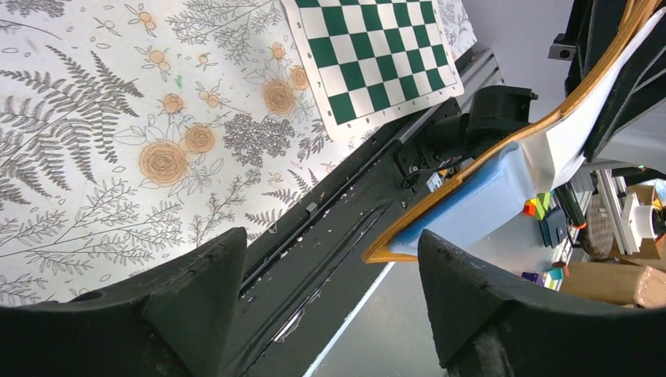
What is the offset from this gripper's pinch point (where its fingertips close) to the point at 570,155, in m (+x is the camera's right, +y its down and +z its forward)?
(0.116, -0.037, 0.012)

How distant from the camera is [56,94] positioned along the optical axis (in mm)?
263

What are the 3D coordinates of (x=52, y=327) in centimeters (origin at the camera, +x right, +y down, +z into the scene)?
(-4.1, 1.9, 4.8)

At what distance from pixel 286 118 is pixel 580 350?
367mm

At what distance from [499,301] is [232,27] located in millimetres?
377

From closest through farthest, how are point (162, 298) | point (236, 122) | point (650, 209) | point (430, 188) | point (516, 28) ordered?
point (162, 298)
point (236, 122)
point (430, 188)
point (516, 28)
point (650, 209)

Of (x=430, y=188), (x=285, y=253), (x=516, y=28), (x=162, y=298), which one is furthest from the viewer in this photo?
(x=516, y=28)

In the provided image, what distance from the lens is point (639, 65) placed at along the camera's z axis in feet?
0.51

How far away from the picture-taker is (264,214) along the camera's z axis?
0.36 m

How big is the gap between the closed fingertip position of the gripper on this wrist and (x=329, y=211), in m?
0.27

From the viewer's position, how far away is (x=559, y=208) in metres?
0.82

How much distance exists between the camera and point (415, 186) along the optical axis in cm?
51.1

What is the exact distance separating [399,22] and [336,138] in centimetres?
24.2

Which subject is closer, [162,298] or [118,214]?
[162,298]

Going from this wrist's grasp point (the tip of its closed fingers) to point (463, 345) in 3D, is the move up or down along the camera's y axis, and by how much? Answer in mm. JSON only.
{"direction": "down", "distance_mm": 25}

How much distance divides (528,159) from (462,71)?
572mm

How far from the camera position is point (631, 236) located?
1162mm

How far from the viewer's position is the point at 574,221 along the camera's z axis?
0.89m

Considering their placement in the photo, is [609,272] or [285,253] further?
[609,272]

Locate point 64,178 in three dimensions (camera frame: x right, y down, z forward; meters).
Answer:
(-0.212, -0.011, 0.262)

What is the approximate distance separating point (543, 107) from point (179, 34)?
723mm

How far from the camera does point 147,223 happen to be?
0.29 meters

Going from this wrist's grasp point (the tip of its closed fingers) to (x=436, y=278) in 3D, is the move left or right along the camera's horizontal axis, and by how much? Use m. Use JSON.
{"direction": "right", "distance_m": 0.038}

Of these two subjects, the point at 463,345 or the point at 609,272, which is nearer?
the point at 463,345

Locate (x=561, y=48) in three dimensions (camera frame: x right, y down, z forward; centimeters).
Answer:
(14.9, -9.4, 21.9)

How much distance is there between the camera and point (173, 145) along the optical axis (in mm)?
313

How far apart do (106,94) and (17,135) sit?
0.07m
